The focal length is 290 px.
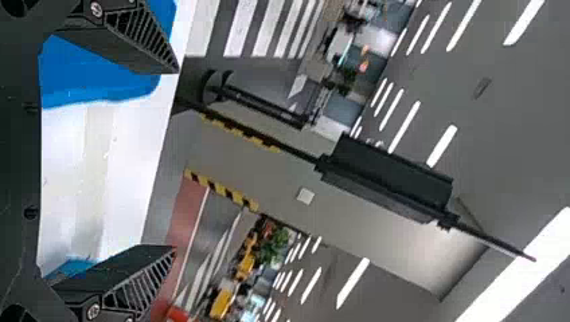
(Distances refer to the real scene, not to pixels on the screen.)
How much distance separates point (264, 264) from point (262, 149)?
7.712 meters

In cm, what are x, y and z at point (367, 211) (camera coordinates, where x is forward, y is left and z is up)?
(251.1, -71.1, -44.5)

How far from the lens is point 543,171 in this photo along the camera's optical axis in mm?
2188

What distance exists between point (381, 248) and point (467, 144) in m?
1.889

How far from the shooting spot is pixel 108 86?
1.074 feet

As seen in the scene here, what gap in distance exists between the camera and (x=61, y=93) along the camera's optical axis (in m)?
0.273

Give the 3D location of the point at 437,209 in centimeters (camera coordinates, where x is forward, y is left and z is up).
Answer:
(166.1, -87.3, -28.8)

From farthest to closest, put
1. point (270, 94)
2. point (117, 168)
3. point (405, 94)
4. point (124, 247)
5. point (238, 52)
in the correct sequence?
point (405, 94), point (270, 94), point (238, 52), point (124, 247), point (117, 168)

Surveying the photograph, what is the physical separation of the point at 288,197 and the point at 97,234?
214.3 centimetres

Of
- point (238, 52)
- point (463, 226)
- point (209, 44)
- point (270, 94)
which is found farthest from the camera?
point (270, 94)

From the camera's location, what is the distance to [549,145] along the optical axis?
88.92 inches

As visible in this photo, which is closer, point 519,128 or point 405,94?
point 519,128

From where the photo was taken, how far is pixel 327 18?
654.5 centimetres

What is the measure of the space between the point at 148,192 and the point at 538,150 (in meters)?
2.894

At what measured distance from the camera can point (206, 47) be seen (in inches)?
85.62

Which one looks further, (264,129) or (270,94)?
(270,94)

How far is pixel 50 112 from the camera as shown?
0.343m

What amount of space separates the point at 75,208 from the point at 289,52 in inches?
190.71

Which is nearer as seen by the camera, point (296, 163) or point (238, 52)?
point (296, 163)

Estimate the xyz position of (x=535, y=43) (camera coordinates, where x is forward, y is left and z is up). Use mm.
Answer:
(3067, -2662, 1242)

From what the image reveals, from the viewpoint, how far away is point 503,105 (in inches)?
123.28

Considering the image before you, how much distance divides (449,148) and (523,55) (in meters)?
1.286

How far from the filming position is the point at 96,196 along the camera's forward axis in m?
0.489
